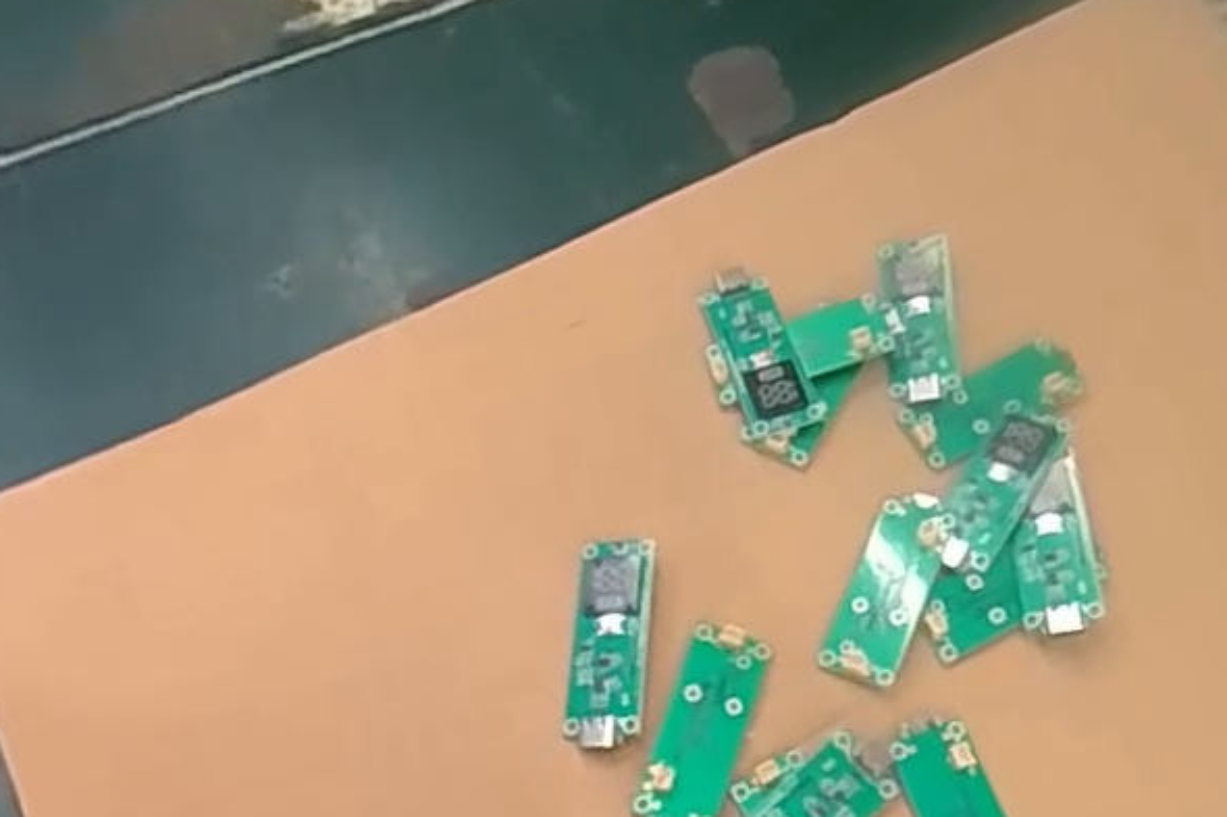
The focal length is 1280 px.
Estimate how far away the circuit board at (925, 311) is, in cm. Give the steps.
Edge pixels: (908, 239), (928, 405)
Real span: about 4.5 cm
Span in the image = sqrt((928 - 908)^2 + (405 - 239)^2) = 167 px
Distance = focal length * real span / span in the image = 1280 * 4.5 / 167 = 34.5 cm
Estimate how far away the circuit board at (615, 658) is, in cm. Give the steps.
Edge pixels: (620, 539), (599, 751)
Real span: about 5.0 cm
Span in the image = sqrt((620 - 599)^2 + (751 - 539)^2) = 213 px
Distance = focal length * real span / span in the image = 1280 * 5.0 / 213 = 30.0 cm
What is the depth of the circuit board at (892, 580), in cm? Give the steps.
Edge pixels: (929, 494), (851, 680)
Real span: about 4.9 cm
Span in the image = sqrt((929 - 851)^2 + (680 - 494)^2) = 202 px
Distance = focal length * real span / span in the image = 1280 * 4.9 / 202 = 31.0 cm
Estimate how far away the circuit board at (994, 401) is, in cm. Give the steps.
Edge pixels: (914, 444), (1076, 362)
Real span: about 4.8 cm
Span in the image = sqrt((1076 - 914)^2 + (444 - 362)^2) = 182 px
Distance = focal length * real span / span in the image = 1280 * 4.8 / 182 = 33.8 cm
